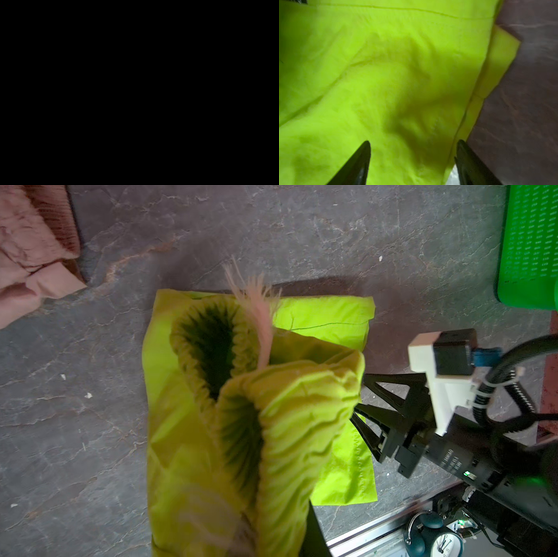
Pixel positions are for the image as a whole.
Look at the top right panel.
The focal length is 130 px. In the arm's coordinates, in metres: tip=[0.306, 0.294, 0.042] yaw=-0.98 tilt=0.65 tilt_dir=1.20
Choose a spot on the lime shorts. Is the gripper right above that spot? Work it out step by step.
Lime shorts: at (367, 62)
Going straight down, the gripper lands at: (420, 138)
Offset right in the picture ~ -0.044 m
Offset up in the picture ~ 0.062 m
Picture right, in the arm's axes = (cos(yaw), sin(yaw)) = (cos(-0.98), sin(-0.98)) = (0.557, -0.830)
Picture up, in the arm's axes = (-sin(yaw), cos(yaw)) = (0.830, 0.557)
Move = offset right * picture right + offset up * picture up = -0.044 * (0.557, -0.830) + 0.062 * (0.830, 0.557) = (0.027, 0.071) m
Target = tip + move = (0.306, 0.294) + (0.027, 0.071) = (0.333, 0.365) m
Length of the move = sqrt(0.027**2 + 0.071**2) = 0.076 m
Lined up (within 0.02 m)? 0.076 >= 0.02, so no
